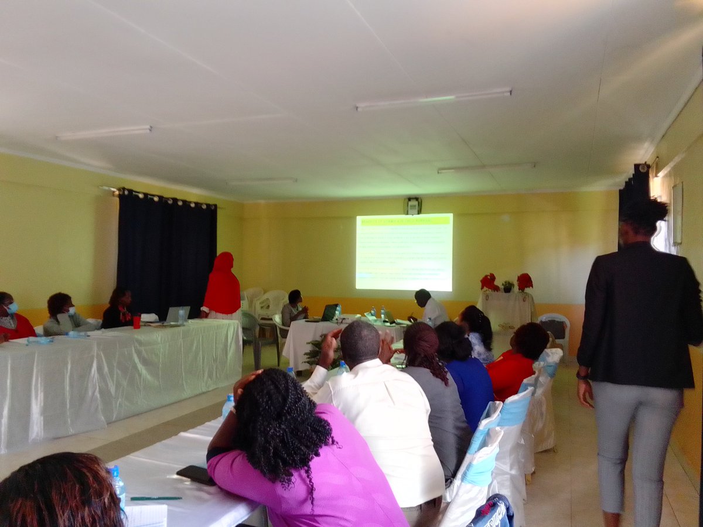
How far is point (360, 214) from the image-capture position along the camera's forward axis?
904 cm

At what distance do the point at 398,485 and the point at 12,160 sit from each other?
5790mm

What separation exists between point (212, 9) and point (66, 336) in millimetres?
3263

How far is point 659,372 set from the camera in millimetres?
2135

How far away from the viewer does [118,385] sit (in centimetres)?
452

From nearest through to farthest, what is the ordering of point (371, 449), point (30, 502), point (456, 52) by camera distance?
point (30, 502)
point (371, 449)
point (456, 52)

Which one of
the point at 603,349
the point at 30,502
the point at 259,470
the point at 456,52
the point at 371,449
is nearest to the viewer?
the point at 30,502

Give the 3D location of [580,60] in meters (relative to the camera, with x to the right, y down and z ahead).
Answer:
(1.39, -1.23, 3.08)

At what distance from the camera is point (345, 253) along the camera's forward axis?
362 inches

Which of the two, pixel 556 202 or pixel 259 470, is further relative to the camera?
pixel 556 202

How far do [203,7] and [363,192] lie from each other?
5.96 meters

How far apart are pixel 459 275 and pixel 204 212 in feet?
14.2

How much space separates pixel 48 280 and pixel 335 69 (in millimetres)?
4751

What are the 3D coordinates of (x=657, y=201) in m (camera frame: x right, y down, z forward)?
(1.38, -0.28, 2.30)

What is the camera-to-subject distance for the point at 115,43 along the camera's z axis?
2.92 metres

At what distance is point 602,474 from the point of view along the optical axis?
2297mm

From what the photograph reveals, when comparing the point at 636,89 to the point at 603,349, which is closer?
the point at 603,349

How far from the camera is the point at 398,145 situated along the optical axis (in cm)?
515

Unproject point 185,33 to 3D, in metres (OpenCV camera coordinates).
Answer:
(-0.91, -1.25, 2.78)

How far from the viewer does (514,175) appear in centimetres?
677

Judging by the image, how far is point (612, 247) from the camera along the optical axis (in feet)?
25.0

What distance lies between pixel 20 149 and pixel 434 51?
4854mm

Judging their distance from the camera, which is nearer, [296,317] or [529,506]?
[529,506]
